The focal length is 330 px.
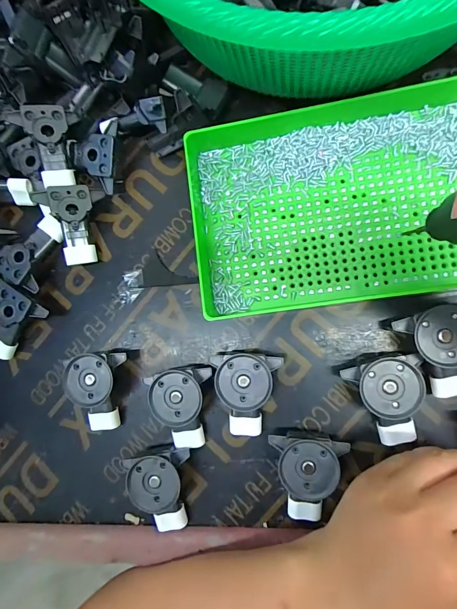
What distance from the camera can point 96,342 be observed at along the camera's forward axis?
0.302 meters

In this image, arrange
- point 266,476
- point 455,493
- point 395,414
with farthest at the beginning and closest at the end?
point 266,476 > point 395,414 > point 455,493

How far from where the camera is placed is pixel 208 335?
286mm

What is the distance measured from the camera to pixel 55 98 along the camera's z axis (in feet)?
1.008

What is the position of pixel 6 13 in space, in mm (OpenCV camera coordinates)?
(-177, -232, 266)

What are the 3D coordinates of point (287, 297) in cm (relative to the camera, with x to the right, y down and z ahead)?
(4.7, -0.5, 26.5)

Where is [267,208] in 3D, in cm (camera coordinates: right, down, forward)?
(3.2, -7.9, 27.2)

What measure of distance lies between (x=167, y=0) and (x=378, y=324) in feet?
0.825

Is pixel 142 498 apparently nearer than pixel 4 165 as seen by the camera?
Yes

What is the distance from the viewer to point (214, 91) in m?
0.281

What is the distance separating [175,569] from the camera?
26.4cm

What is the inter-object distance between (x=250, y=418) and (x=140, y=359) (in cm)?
10.9

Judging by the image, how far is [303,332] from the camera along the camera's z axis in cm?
27.6

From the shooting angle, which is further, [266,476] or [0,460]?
[0,460]

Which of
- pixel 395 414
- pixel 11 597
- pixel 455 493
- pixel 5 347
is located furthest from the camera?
pixel 11 597

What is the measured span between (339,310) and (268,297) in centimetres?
6.0

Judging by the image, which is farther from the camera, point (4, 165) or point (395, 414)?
point (4, 165)

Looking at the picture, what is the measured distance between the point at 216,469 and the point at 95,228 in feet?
0.781

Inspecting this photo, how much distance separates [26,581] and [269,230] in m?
1.514

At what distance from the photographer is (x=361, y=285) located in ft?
0.844

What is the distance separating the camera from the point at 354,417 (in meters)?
0.265

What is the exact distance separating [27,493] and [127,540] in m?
0.104

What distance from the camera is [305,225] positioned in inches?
10.47
